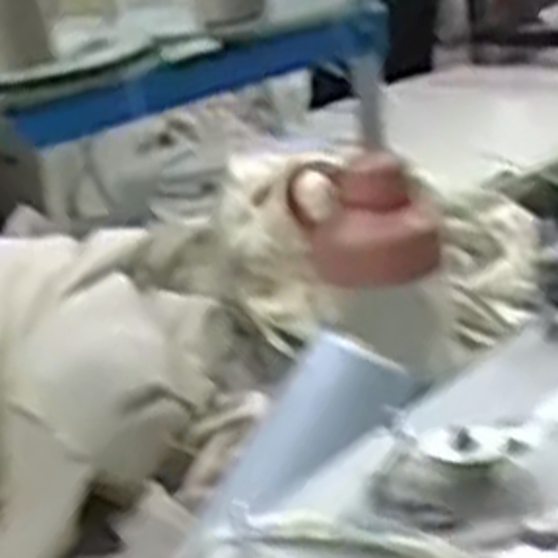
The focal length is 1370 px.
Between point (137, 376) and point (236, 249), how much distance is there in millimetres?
383

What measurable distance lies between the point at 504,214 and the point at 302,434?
2.456 feet

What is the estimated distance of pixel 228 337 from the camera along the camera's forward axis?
1.139 m

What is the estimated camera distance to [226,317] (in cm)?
114.3

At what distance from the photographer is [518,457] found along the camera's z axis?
15.28 inches

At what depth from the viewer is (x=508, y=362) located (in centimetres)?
47.3

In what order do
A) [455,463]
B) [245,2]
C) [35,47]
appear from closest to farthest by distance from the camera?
[455,463]
[35,47]
[245,2]

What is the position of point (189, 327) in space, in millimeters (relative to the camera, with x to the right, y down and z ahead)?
(-59, 32, 910)

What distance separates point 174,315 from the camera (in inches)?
36.56

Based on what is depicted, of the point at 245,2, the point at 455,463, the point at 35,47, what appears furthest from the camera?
the point at 245,2

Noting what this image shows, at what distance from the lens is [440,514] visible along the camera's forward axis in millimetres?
357

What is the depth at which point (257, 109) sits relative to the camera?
65.36 inches

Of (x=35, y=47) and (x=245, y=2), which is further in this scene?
(x=245, y=2)

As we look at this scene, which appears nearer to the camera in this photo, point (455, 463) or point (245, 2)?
point (455, 463)

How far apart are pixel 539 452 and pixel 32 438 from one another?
412 millimetres

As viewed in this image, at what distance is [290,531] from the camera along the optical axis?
35.8 cm

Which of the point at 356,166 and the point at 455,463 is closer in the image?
the point at 455,463

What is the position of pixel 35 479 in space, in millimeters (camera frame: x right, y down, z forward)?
(-134, 110, 744)

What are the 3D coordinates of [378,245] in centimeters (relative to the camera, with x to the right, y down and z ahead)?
(4.8, -1.5, 67.0)

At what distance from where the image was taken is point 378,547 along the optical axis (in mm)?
340

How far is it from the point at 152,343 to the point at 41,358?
90 mm

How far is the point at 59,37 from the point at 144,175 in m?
0.809

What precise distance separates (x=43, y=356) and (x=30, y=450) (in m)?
0.055
